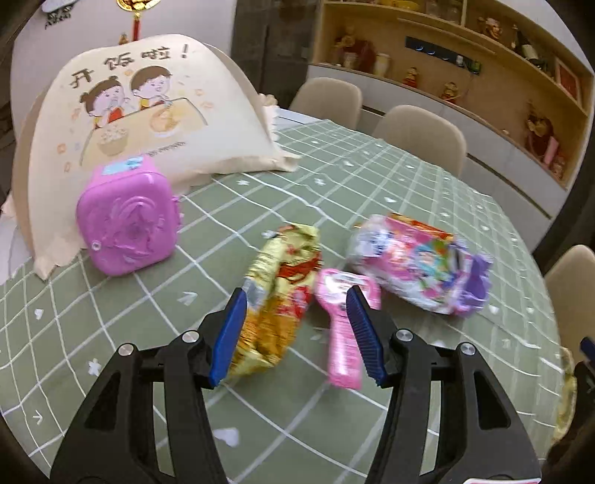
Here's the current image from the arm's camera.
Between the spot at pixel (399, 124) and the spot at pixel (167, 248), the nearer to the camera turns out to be the spot at pixel (167, 248).
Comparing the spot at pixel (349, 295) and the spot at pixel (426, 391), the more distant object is the spot at pixel (349, 295).
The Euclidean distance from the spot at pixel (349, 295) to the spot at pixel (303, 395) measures 7 centimetres.
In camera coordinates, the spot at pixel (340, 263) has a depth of 21 centimetres.
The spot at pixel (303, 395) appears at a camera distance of 12 centimetres.
